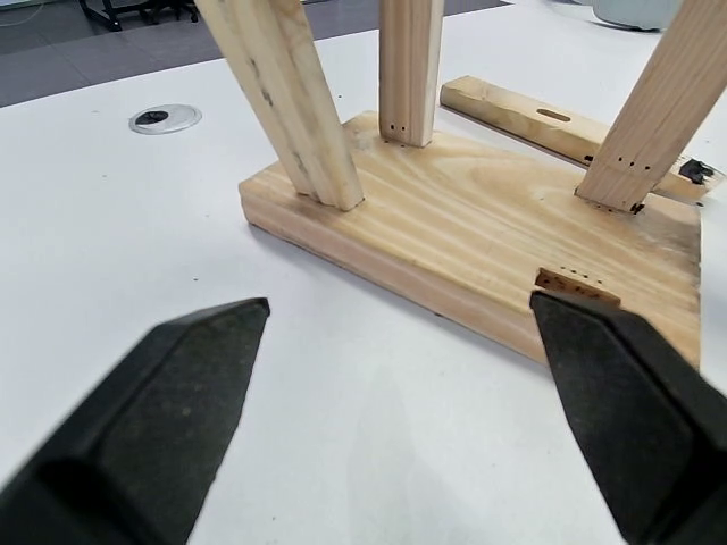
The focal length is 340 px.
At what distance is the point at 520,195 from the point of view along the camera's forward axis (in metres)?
0.216

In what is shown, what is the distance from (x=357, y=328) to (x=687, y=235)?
0.202 meters

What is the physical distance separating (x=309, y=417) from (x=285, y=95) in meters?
0.141

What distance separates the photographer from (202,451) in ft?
0.218

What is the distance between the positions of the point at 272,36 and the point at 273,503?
17.8 centimetres

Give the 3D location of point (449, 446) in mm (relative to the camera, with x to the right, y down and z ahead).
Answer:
(30, 66, 145)

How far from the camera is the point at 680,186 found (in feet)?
0.855

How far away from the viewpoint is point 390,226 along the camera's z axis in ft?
0.618

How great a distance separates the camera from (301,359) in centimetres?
16.9

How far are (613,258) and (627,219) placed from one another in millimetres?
43

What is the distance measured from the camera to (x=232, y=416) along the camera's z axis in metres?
0.078

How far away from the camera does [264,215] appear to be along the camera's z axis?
21.1 cm

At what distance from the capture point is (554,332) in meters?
0.086

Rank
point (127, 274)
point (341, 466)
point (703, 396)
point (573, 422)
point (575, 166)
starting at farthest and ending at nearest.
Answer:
point (575, 166) → point (127, 274) → point (341, 466) → point (573, 422) → point (703, 396)

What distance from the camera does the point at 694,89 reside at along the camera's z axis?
0.164 meters

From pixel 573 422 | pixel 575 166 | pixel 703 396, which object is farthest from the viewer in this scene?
pixel 575 166

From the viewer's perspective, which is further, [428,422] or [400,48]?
[400,48]

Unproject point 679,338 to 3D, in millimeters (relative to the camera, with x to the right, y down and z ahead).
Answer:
(124, 20, 141)

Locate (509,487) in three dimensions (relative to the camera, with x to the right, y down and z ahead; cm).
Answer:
(5.2, 7.9, 13.8)

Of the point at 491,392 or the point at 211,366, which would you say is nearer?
the point at 211,366

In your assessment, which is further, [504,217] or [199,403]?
[504,217]

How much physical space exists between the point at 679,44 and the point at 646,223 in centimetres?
9.2
